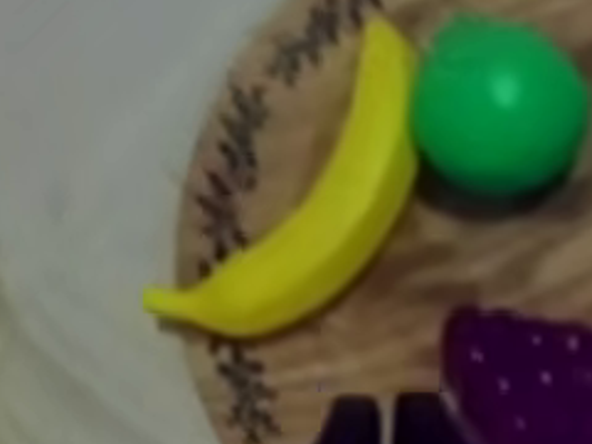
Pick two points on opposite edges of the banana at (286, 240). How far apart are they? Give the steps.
Actual size ≈ 12.5 cm
Opposite edges: (211, 331), (411, 90)
Size in pixels = √((411 − 211)² + (331 − 90)²) = 313 px
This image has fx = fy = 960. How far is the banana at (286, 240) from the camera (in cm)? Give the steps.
Distance = focal length × actual size / size in pixels = 960 × 12.5 / 313 = 38.3 cm
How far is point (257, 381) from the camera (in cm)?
38.9
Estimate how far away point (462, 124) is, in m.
0.349
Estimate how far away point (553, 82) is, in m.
0.342
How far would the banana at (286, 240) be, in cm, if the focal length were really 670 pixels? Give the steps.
Distance = focal length × actual size / size in pixels = 670 × 12.5 / 313 = 26.8 cm
